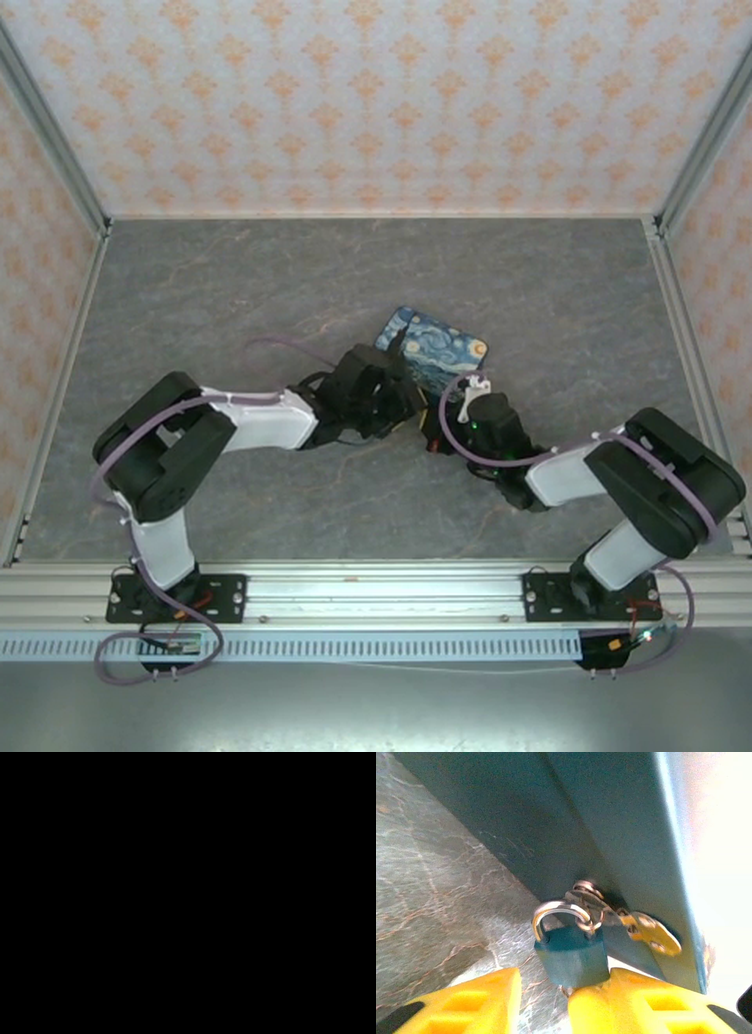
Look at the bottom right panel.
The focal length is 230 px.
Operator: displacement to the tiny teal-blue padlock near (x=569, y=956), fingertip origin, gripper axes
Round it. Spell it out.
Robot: Right by zero centimetres, up by two centimetres, back by one centimetre
